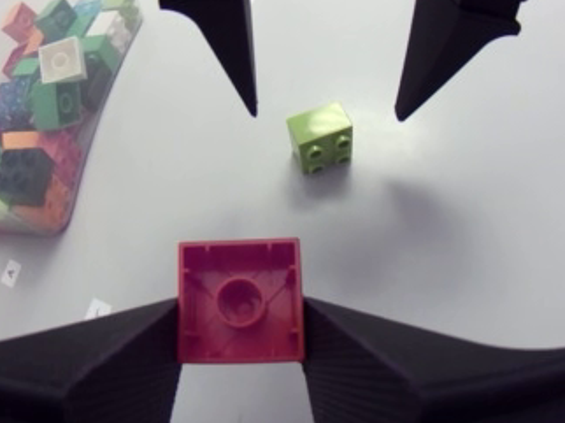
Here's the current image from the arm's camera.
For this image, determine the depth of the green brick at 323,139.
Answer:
204 millimeters
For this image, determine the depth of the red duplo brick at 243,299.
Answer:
103 millimeters
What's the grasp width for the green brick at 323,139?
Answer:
34 millimeters
